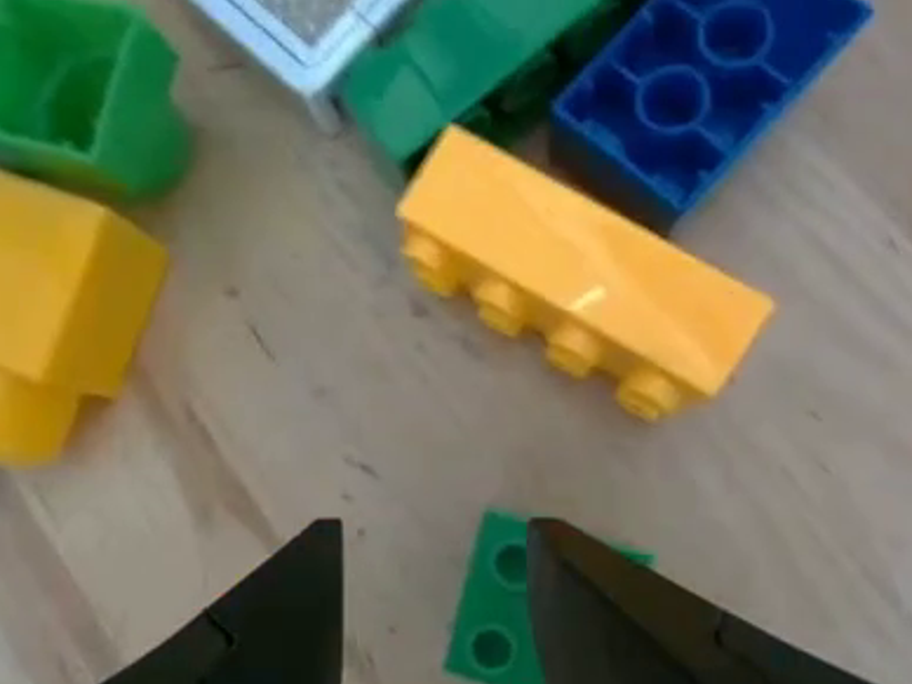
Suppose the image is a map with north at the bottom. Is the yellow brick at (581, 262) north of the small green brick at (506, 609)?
no

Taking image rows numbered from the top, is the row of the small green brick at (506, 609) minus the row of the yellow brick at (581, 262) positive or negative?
positive

